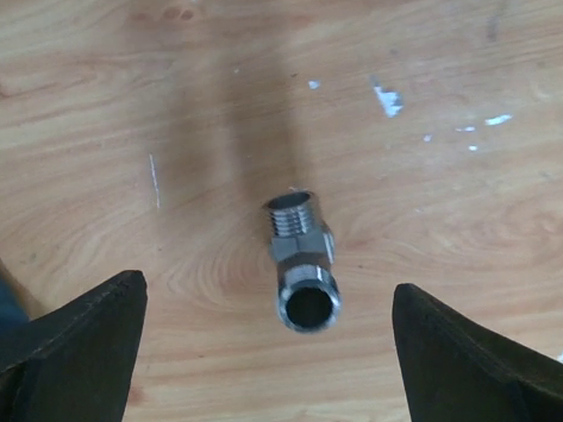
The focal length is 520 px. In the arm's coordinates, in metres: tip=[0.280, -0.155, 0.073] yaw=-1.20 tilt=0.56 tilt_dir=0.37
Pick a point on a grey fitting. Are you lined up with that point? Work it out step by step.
Grey fitting: pixel (301, 249)
Spot straight below the gripper: (269, 254)
Gap right in the image ≈ 0.011 m
Gap up in the image ≈ 0.003 m
Image right, in the arm's axes = (cos(yaw), sin(yaw)) = (cos(-1.20), sin(-1.20)) = (0.362, -0.932)
Image up, in the arm's axes = (-sin(yaw), cos(yaw)) = (0.932, 0.362)
Move = gap right × image right + gap up × image up = 0.011 × (0.362, -0.932) + 0.003 × (0.932, 0.362) = (0.007, -0.009) m
Goal = tip + move = (0.280, -0.155) + (0.007, -0.009) = (0.287, -0.164) m
Length of the move = √(0.007² + (-0.009)²) = 0.011 m
Lined up (within 0.02 m)? 0.011 < 0.02, so yes
